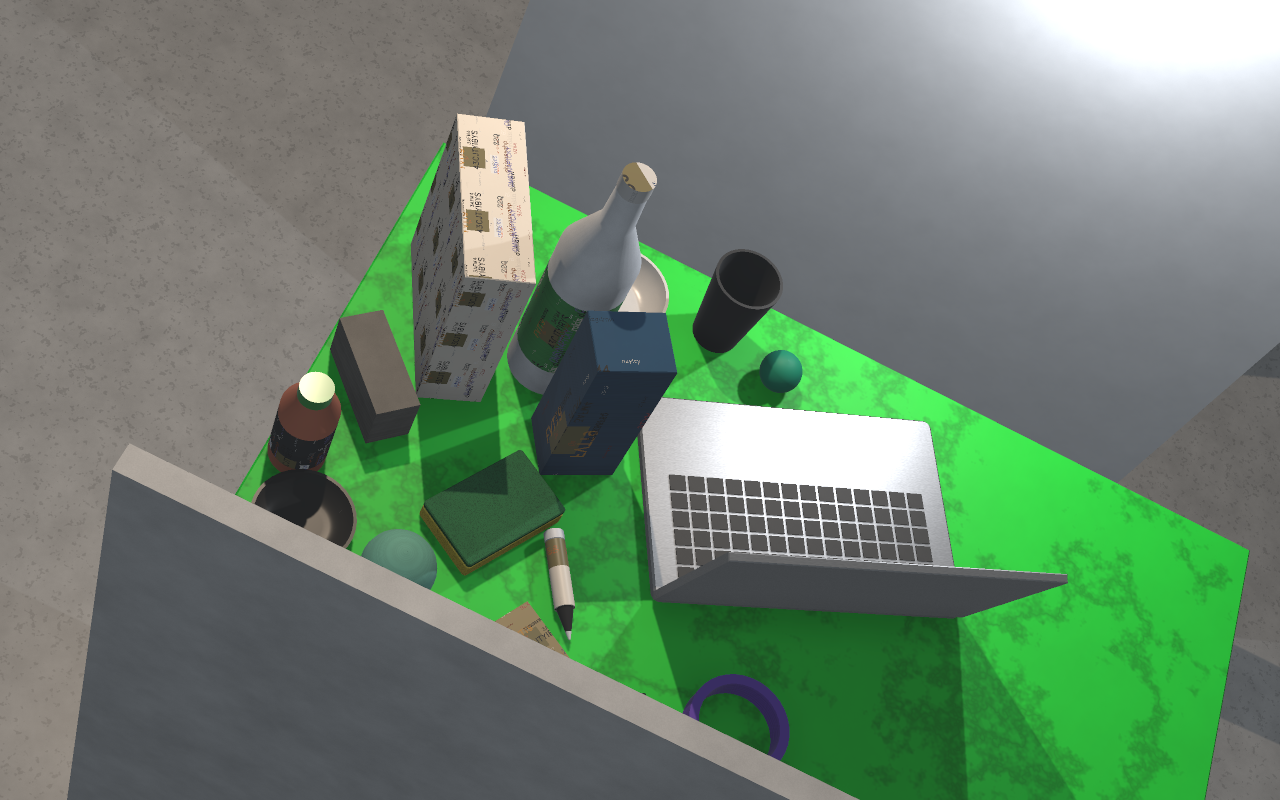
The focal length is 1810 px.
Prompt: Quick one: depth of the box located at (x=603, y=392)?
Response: ~1.6 meters

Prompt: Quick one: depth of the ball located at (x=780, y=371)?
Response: ~1.8 meters

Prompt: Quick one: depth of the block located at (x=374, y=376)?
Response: ~1.6 meters

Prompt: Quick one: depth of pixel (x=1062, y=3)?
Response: ~1.9 meters

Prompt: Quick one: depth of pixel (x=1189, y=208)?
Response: ~2.0 meters

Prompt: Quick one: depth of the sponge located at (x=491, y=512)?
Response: ~1.6 meters

